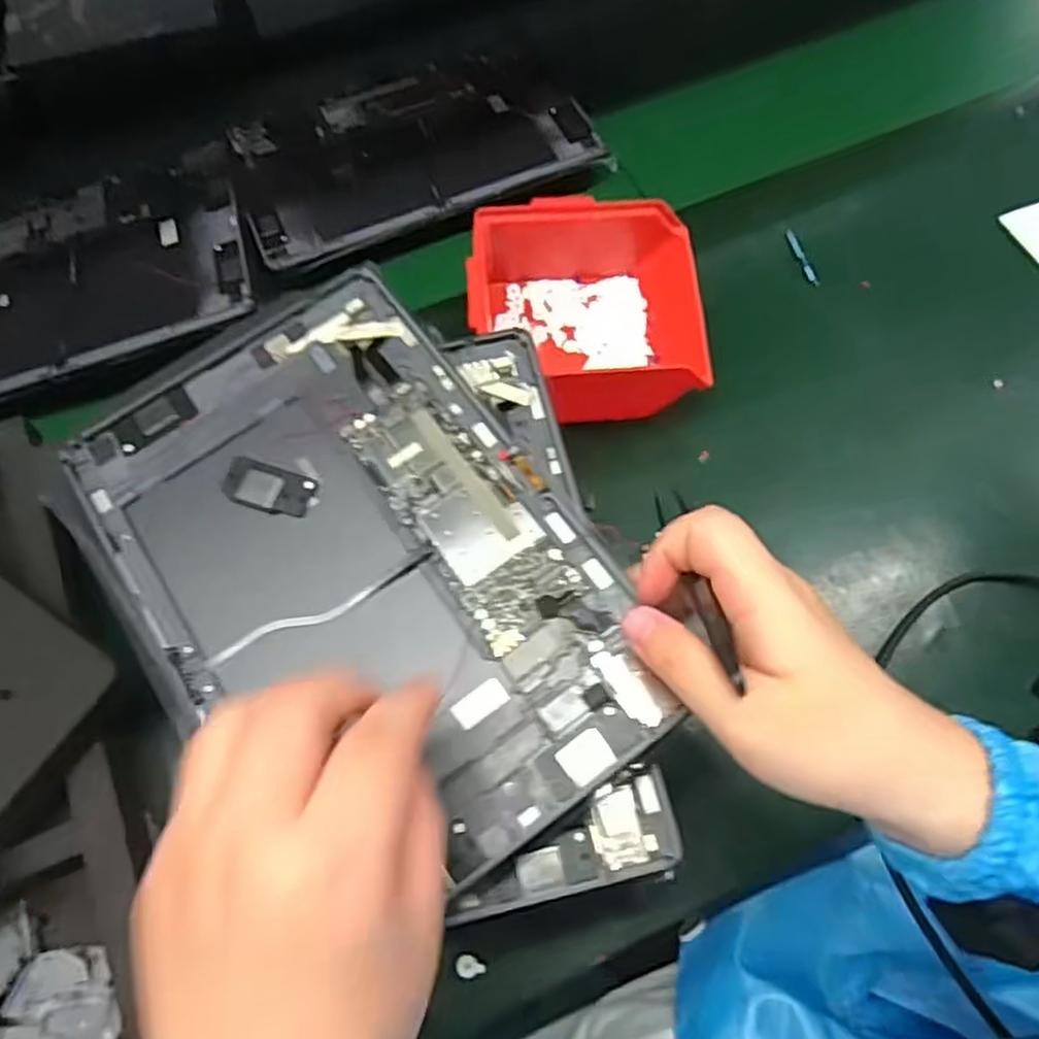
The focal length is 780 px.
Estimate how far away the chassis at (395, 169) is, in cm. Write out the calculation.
Edges: (241, 210), (576, 99)
Actual size ≈ 25.6 cm
Apparent size = √((576 - 241)² + (210 - 99)²) = 353 px
Depth = focal length × actual size / apparent size = 780 × 25.6 / 353 = 56.6 cm
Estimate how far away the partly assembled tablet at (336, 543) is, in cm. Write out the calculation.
Edges: (172, 370), (537, 835)
Actual size ≈ 24.6 cm
Apparent size = √((537 - 172)² + (835 - 370)²) = 591 px
Depth = focal length × actual size / apparent size = 780 × 24.6 / 591 = 32.5 cm
